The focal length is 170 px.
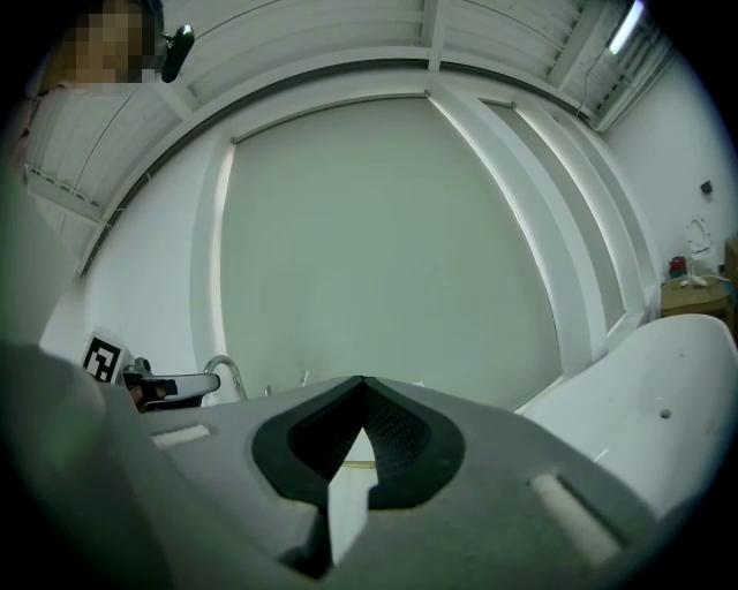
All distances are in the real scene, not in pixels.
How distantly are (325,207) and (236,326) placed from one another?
659mm

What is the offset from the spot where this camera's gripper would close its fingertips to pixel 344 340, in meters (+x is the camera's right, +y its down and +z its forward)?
(-0.081, 0.122, 0.515)

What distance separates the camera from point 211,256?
0.684m

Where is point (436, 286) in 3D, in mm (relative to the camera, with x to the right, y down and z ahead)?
(261, -25, 643)

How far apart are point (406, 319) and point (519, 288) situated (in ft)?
1.740

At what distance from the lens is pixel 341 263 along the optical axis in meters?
0.678

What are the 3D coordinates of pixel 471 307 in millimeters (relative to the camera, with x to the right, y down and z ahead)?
(399, 56, 621)

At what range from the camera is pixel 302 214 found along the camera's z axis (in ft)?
2.394

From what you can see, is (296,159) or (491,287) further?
(296,159)

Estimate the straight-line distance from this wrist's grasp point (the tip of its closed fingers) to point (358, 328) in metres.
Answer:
0.528

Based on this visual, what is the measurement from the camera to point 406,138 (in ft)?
2.602

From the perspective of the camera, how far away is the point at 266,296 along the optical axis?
0.669m

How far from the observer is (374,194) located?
73.0 cm

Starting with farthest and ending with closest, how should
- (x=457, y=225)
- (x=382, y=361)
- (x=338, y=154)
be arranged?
(x=338, y=154) > (x=457, y=225) > (x=382, y=361)

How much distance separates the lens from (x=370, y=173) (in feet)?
2.473

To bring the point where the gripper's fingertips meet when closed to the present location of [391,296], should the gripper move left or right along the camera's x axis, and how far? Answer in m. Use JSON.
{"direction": "right", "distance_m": 0.093}

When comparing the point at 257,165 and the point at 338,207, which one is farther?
the point at 257,165

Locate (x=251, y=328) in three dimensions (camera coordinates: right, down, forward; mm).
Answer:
(-487, 152, 646)

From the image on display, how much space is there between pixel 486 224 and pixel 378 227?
0.495 meters

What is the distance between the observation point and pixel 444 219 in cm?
69.1

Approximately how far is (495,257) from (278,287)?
928 mm

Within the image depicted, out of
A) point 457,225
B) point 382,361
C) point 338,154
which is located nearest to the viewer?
point 382,361

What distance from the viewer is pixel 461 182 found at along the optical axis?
0.723m

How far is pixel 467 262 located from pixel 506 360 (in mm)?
436

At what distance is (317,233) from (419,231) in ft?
1.402

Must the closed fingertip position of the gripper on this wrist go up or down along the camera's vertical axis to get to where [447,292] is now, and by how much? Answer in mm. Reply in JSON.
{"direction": "up", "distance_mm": 56}
